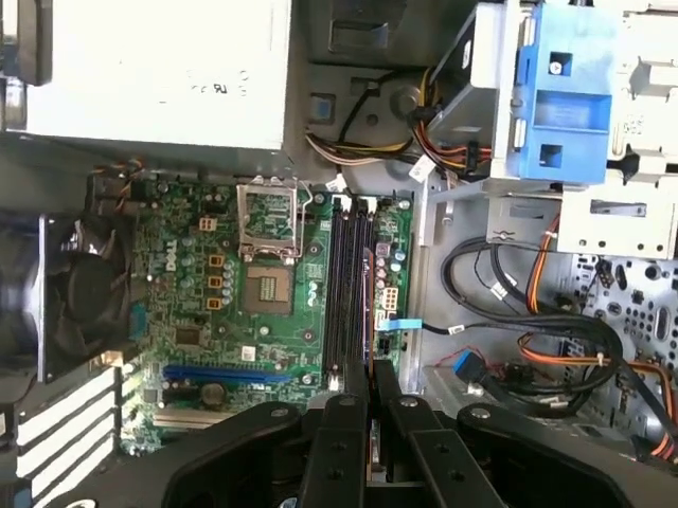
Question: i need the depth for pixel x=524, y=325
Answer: 0.344 metres

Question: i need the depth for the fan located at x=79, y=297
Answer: 0.250 metres

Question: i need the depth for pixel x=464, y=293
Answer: 0.377 metres

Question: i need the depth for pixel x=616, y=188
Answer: 0.210 metres

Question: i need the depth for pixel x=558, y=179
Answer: 0.200 metres

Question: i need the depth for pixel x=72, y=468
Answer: 0.310 metres

